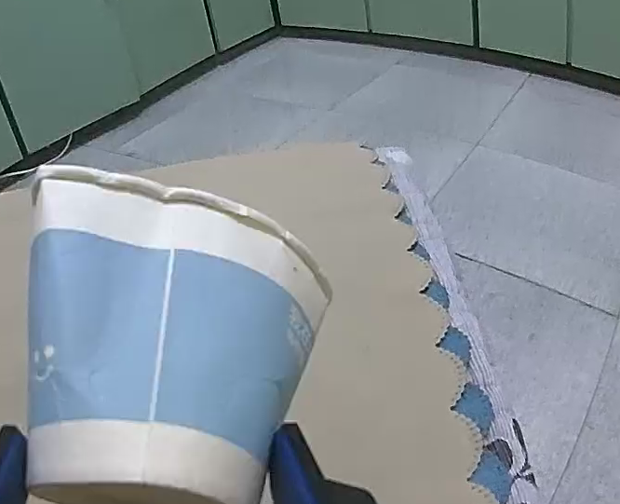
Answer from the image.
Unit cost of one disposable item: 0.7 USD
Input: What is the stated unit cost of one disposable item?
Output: 0.7 USD
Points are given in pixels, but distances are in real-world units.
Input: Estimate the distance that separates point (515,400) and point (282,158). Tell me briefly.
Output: Roughly 24.8 in in a straight line.
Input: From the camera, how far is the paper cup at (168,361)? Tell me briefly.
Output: It's about 3.9 in away.
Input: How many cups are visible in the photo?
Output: One cup
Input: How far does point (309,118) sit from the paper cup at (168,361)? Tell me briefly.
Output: The distance is about 66.8 in.
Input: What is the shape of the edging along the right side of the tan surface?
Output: Scalloped
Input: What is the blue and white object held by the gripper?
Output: A paper cup
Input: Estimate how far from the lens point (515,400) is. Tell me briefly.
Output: Point (515,400) sits about 34.2 in away.
